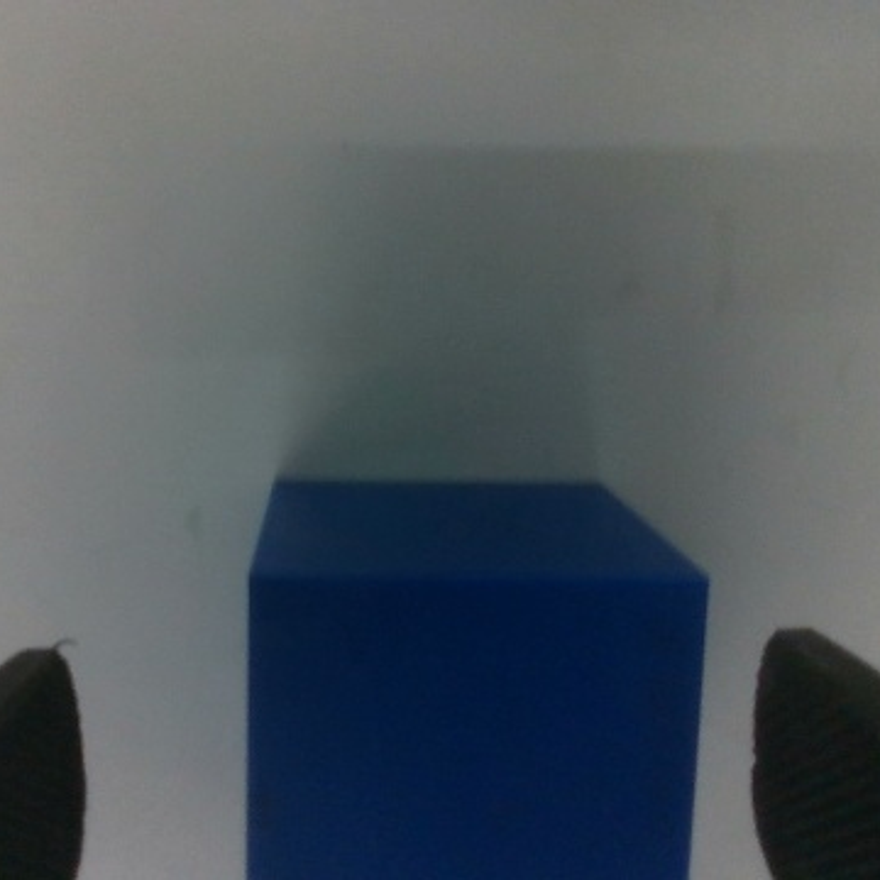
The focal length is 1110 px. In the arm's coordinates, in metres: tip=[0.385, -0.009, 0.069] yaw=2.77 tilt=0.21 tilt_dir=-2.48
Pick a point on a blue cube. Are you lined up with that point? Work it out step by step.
Blue cube: at (470, 697)
Going straight down, the gripper lands at: (410, 714)
Error right in the picture ≈ 0.007 m
Error up in the picture ≈ 0.002 m
Picture right, in the arm's axes = (cos(yaw), sin(yaw)) = (cos(2.77), sin(2.77)) = (-0.932, 0.363)
Picture up, in the arm's axes = (-sin(yaw), cos(yaw)) = (-0.363, -0.932)
Move = error right × picture right + error up × picture up = 0.007 × (-0.932, 0.363) + 0.002 × (-0.363, -0.932) = (-0.007, 0.001) m
Target = tip + move = (0.385, -0.009) + (-0.007, 0.001) = (0.378, -0.008) m
Length of the move = √((-0.007)² + 0.001²) = 0.007 m
Lined up (within 0.02 m)? 0.007 < 0.02, so yes
